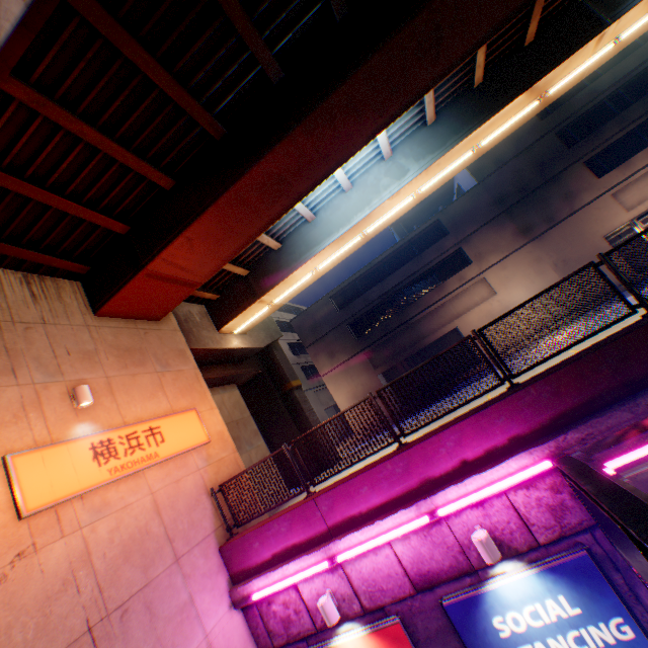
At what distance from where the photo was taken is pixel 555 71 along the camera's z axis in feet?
33.3

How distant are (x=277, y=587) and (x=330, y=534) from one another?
1593 mm

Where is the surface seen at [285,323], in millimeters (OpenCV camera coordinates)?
(-4625, -60, 38438)

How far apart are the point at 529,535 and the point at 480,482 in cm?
113

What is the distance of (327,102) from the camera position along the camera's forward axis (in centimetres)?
673

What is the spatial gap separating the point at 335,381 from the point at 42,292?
2296cm

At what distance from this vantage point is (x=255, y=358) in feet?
59.4

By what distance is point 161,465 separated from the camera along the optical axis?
25.8 feet

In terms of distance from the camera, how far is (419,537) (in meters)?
6.20

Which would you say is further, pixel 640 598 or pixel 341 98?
pixel 341 98

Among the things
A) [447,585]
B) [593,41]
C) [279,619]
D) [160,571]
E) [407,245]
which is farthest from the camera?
[407,245]

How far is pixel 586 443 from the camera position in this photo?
5.24m

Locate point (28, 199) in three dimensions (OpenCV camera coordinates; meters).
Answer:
(-6.43, -2.70, 7.06)

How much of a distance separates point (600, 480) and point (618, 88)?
32.3m

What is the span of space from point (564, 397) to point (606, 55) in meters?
12.9

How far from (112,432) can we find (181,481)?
2.06m

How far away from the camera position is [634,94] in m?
22.9

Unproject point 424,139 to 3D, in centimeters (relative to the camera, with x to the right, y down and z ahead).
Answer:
(352, -645, 1130)

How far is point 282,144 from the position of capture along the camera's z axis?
7.06 m

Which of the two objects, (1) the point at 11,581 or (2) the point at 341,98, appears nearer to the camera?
(1) the point at 11,581

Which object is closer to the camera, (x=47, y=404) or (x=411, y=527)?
(x=411, y=527)

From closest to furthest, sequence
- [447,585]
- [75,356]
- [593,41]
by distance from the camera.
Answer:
1. [447,585]
2. [75,356]
3. [593,41]

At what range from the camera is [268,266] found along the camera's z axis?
13.2 metres
